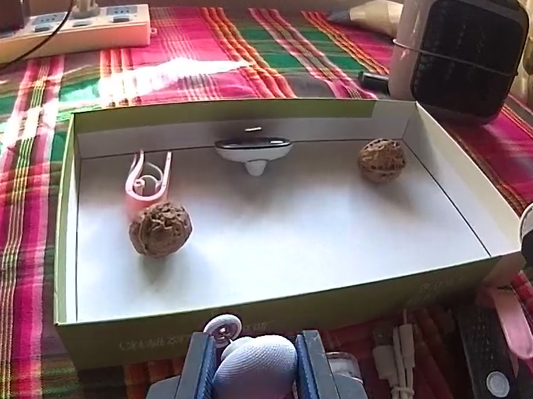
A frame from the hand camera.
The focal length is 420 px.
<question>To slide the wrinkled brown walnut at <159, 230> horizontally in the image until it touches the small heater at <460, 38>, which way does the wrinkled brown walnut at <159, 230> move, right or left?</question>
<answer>right</answer>
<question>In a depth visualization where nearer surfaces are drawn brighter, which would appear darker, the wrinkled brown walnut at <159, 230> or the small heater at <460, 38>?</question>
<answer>the small heater</answer>
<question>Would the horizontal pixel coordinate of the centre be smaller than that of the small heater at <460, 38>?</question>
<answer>yes</answer>
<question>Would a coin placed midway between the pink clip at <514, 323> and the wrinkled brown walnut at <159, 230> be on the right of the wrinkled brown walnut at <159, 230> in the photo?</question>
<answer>yes</answer>
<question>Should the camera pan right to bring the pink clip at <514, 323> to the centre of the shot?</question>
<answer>yes</answer>
